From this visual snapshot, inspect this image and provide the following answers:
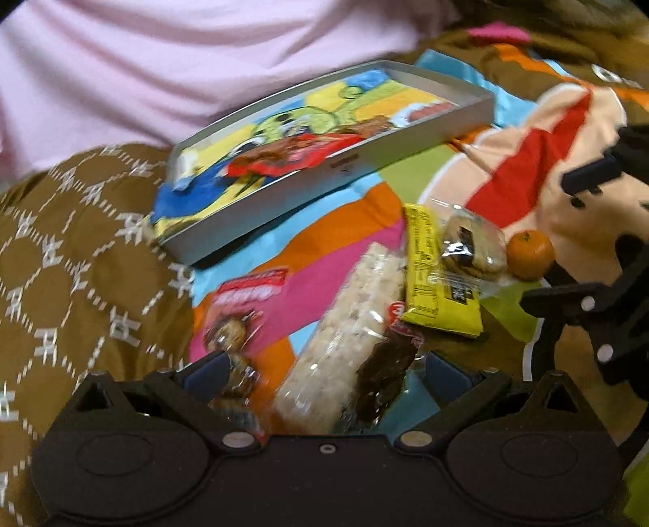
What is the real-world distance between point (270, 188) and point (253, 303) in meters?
0.09

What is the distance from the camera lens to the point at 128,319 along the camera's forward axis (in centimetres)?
20.4

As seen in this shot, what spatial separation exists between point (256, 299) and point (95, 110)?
1.408ft

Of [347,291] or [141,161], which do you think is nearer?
[347,291]

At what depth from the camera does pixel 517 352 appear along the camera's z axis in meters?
0.15

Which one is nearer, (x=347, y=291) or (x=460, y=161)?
(x=347, y=291)

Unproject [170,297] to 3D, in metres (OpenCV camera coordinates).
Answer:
(-0.137, 0.015, 0.238)

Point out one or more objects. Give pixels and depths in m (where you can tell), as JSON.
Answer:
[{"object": "red cookie packet", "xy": [239, 312], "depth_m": 0.201}, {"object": "clear-wrapped rice bar", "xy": [345, 320]}, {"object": "dark brownie wrapper", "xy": [385, 373], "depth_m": 0.150}]

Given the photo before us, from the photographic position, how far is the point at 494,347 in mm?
159

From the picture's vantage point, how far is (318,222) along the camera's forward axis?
24.5 centimetres

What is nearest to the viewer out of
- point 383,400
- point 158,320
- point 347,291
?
point 383,400

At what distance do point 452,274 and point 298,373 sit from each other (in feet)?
0.36

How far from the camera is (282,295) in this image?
8.16 inches

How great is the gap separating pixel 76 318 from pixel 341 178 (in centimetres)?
25.7

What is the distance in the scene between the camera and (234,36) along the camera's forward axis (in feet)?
1.15

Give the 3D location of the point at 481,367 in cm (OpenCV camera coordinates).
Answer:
(8.9, 5.0, 15.5)

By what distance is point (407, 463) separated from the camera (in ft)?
0.17

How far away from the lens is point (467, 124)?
0.25 meters
